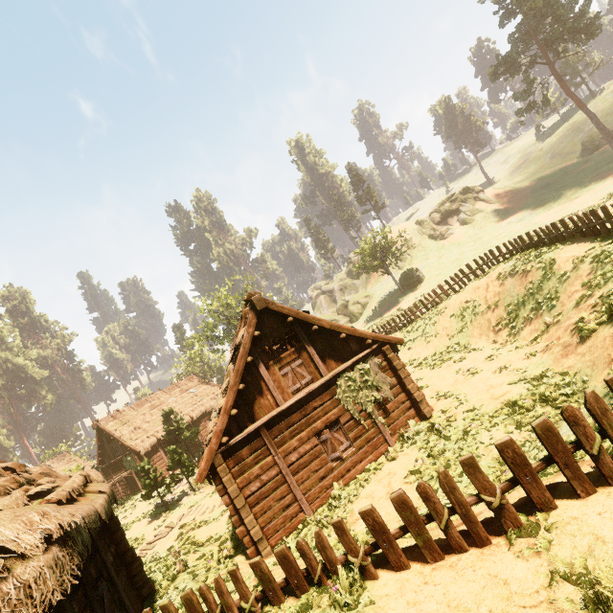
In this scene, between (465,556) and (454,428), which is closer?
(465,556)

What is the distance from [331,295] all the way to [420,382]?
178 ft

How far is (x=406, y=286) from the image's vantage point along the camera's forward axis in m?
44.0

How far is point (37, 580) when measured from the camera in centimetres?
472

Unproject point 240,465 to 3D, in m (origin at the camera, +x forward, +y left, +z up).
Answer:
(10.54, 2.26, -5.45)

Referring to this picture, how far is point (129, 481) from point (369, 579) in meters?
33.0

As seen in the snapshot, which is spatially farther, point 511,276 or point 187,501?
point 187,501

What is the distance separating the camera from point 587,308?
10945 millimetres

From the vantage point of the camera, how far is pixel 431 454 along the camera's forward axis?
9.84 m

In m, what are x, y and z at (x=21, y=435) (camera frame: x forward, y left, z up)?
(66.38, 61.71, -27.90)

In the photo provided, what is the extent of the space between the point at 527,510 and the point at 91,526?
8.31 metres

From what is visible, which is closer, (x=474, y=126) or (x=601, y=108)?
(x=601, y=108)

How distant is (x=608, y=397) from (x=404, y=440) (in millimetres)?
6406

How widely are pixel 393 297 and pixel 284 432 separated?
3784 cm

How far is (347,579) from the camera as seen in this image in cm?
505

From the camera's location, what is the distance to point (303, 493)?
35.5 ft

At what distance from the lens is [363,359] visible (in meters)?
12.7

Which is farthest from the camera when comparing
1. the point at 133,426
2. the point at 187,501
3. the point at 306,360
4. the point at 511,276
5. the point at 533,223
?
the point at 533,223

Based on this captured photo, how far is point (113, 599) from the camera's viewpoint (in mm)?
7758

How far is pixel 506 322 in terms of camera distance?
53.4ft

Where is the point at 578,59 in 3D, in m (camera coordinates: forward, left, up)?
(65.31, -57.86, 52.56)

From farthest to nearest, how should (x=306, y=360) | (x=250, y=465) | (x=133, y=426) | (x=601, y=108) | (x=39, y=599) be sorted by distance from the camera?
1. (x=601, y=108)
2. (x=133, y=426)
3. (x=306, y=360)
4. (x=250, y=465)
5. (x=39, y=599)

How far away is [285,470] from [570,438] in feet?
27.3
